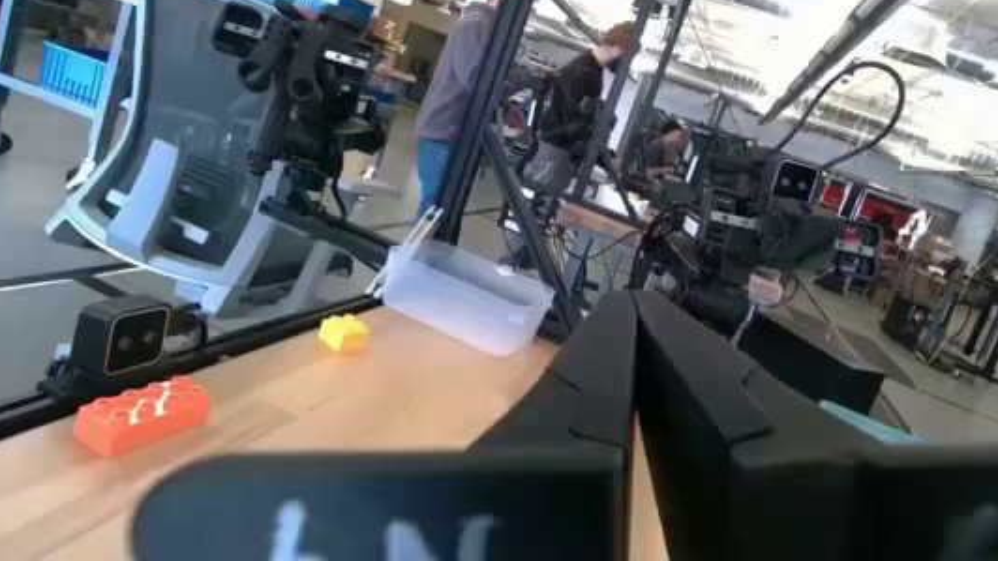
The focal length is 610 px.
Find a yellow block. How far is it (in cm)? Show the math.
Position in the image: (344, 333)
Edges: (319, 333), (368, 333)
Size in the image = 368 − 319 = 49 px
Physical size ≈ 4.5 cm
Depth = focal length × physical size ÷ size in the image = 610 × 4.5 ÷ 49 = 56.0 cm
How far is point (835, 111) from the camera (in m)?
4.593
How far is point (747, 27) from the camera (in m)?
4.760
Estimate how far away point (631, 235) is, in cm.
227.9
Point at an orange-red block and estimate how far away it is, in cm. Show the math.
Position in the image: (136, 419)
Edges: (133, 391), (150, 441)
Size in the image = √((150 − 133)² + (441 − 391)²) = 53 px
Physical size ≈ 3.3 cm
Depth = focal length × physical size ÷ size in the image = 610 × 3.3 ÷ 53 = 38.0 cm
